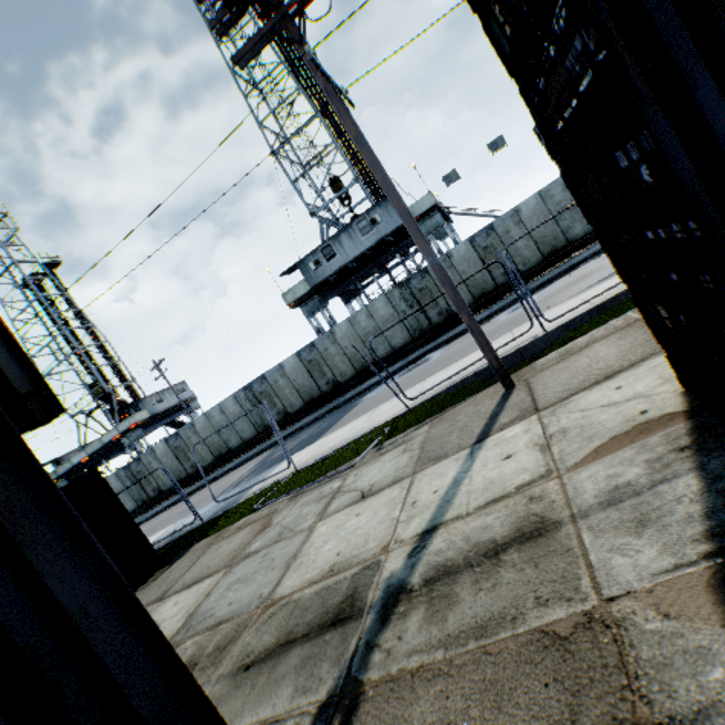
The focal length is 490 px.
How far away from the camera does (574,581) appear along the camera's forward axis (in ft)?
10.9

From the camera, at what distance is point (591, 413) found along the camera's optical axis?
18.9 ft

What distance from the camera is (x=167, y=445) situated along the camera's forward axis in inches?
1220

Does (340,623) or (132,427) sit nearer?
(340,623)

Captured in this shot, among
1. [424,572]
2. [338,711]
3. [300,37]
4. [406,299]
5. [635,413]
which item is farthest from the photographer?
[406,299]

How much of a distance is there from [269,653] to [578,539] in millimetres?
3266

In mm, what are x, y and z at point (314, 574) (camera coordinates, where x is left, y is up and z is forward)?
(608, -2713, 6084)

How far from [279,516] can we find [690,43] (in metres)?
9.67

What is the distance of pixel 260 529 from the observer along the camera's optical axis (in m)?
9.80

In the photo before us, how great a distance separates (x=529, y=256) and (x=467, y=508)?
20.7 meters

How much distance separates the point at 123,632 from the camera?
6.50 feet

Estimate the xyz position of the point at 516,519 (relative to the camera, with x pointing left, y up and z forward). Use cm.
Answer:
(-144, -149, 453)

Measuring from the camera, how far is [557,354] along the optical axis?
29.7 feet

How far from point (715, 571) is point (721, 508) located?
0.59 m

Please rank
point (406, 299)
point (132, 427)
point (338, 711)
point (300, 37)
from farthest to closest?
point (132, 427)
point (406, 299)
point (300, 37)
point (338, 711)

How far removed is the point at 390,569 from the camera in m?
5.03

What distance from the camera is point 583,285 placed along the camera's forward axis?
51.2 ft

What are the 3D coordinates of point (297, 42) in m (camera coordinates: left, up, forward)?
(1.07, 5.26, 8.37)

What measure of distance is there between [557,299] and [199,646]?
14.2 meters

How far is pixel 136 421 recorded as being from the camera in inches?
1646

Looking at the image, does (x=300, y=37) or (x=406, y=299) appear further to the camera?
(x=406, y=299)

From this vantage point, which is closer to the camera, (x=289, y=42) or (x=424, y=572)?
(x=424, y=572)

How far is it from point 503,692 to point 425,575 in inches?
67.8
